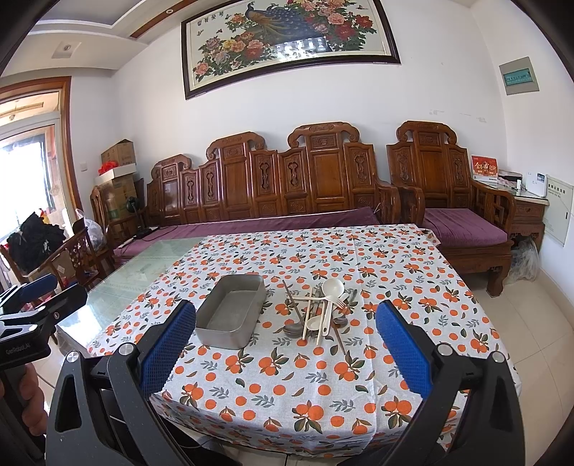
Which is closer: the spot at (141, 124), the spot at (395, 219)?
the spot at (395, 219)
The spot at (167, 128) from the spot at (393, 299), distance (metres)?
2.24 m
What distance separates the spot at (119, 327) from the camera (metres)?
0.47 m
